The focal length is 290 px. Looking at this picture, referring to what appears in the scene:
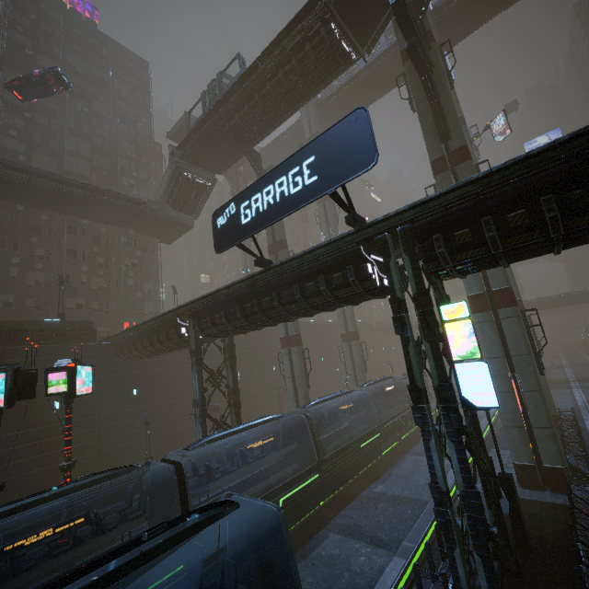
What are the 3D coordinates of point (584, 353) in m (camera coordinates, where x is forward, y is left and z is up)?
(65.25, -64.33, -13.15)

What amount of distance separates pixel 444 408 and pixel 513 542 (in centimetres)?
757

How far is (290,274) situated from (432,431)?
7.72m

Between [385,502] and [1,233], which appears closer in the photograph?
[385,502]

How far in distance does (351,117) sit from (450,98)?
1473cm

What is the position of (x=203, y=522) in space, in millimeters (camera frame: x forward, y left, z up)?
(6125, 1885, -4737)

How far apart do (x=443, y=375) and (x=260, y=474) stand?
40.4ft

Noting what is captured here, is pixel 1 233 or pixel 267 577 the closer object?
pixel 267 577

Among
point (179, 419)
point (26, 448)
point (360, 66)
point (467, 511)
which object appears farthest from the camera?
point (360, 66)

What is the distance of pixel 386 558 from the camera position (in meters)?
13.2

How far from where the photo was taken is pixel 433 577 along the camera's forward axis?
10.0 metres

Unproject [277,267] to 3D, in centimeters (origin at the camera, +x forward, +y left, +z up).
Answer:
(1289, 75, 119)

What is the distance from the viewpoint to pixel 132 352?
2411cm

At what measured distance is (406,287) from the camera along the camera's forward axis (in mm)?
11492

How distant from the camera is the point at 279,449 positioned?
626 inches

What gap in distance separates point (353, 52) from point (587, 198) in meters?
21.3

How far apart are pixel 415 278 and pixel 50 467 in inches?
1105

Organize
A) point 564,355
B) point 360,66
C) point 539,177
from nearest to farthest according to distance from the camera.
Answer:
point 539,177
point 360,66
point 564,355

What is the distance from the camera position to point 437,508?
9000 mm

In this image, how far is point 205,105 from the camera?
26859 mm

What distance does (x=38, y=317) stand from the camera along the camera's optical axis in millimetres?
31938

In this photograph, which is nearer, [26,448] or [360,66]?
[26,448]

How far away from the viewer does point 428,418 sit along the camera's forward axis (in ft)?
30.7
